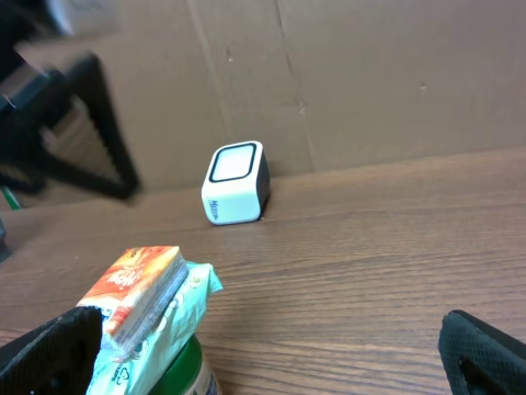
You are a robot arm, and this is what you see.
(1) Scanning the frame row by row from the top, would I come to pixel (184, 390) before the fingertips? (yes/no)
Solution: No
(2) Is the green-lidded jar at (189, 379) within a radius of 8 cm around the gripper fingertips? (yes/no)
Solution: No
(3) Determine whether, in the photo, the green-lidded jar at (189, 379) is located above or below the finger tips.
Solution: Below
